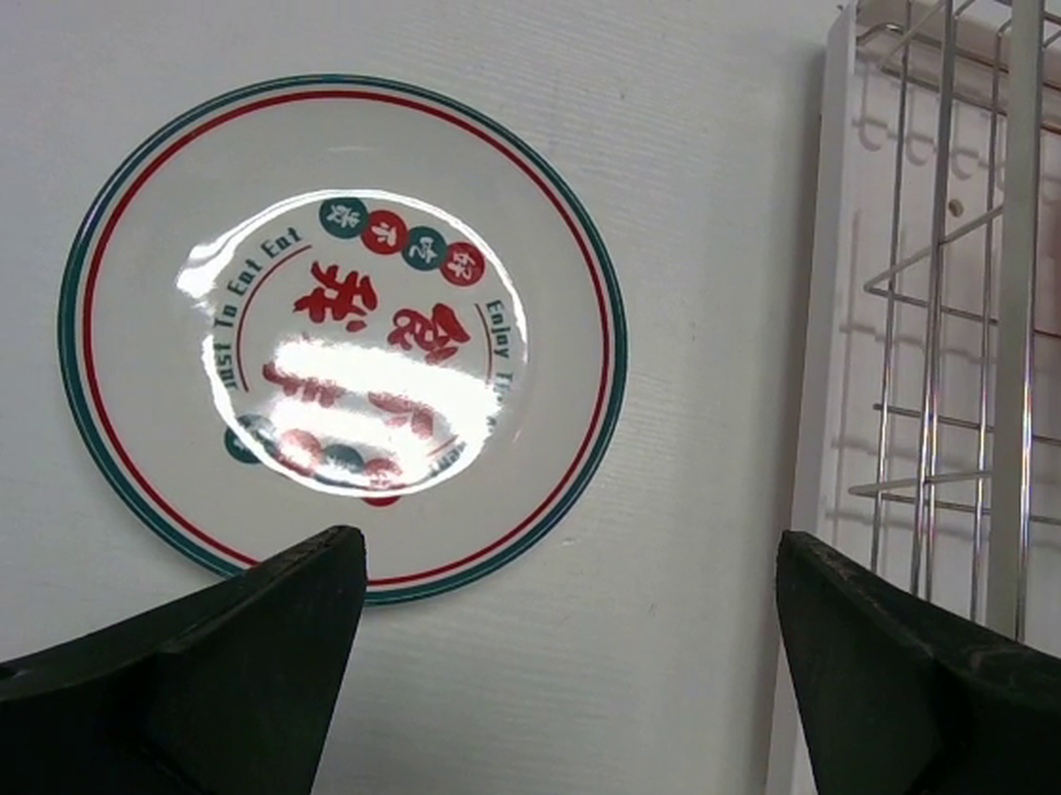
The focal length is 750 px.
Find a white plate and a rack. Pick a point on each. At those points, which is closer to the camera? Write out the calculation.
White plate: pixel (338, 304), depth ≈ 28.9 cm
Rack: pixel (930, 266), depth ≈ 36.0 cm
Compare the depths: 28.9 < 36.0
Closer: white plate
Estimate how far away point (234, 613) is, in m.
0.098
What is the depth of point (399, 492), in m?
0.287
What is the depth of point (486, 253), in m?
0.306
